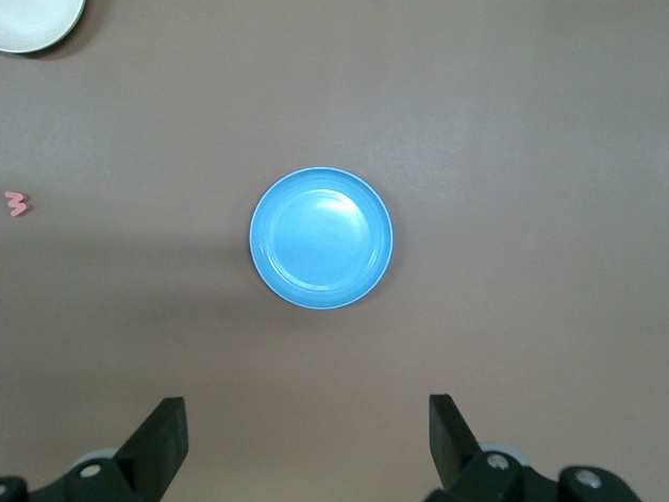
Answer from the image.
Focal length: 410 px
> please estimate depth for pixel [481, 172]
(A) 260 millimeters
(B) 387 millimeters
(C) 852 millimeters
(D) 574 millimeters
D
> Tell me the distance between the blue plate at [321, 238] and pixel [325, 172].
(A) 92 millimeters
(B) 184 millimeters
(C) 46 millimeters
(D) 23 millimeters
A
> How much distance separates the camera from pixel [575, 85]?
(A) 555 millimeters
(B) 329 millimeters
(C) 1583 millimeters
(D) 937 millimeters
A
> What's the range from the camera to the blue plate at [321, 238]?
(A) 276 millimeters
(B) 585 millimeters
B
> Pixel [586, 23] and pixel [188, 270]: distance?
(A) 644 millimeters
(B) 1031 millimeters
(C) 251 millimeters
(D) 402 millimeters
A
